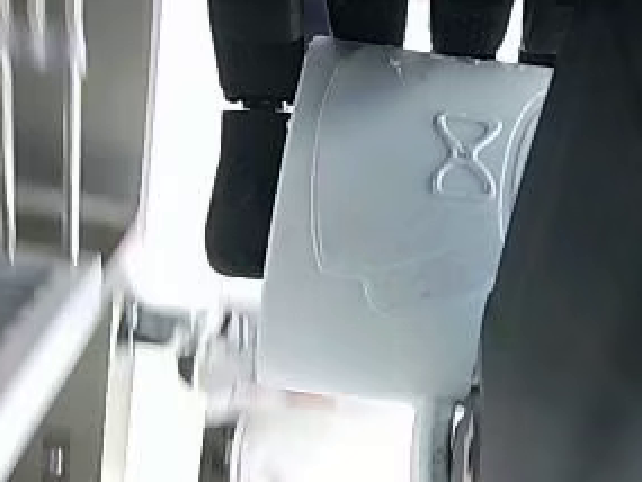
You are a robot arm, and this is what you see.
<question>how far away is point column 521, row 284 from the camera in this shot
Measure in metres.</question>
<answer>0.064 m.</answer>
<question>In terms of distance to the camera, which is greater: point column 424, row 194 or point column 616, row 293?</question>
<answer>Point column 424, row 194.</answer>
<question>is point column 564, row 420 behind point column 242, row 208 depth-wise
Return a boolean.</question>
<answer>False</answer>
<question>Tell me the distance from the camera to point column 613, row 424. Measure in metres.</question>
<answer>0.056 m.</answer>
<question>Where along the depth axis is point column 426, row 61, counting from the camera (metres)?</question>
<answer>0.115 m.</answer>
<question>If you stretched a string from point column 613, row 424 straight to point column 424, row 194, how long would it be (metres)?</question>
<answer>0.059 m.</answer>
<question>Estimate how far point column 242, row 208 lies from point column 616, row 293 in the physical scene. Measure in metres.</question>
<answer>0.092 m.</answer>
<question>How long would a straight line from point column 521, row 284 to point column 564, row 420 be (metres)?</question>
<answer>0.013 m.</answer>
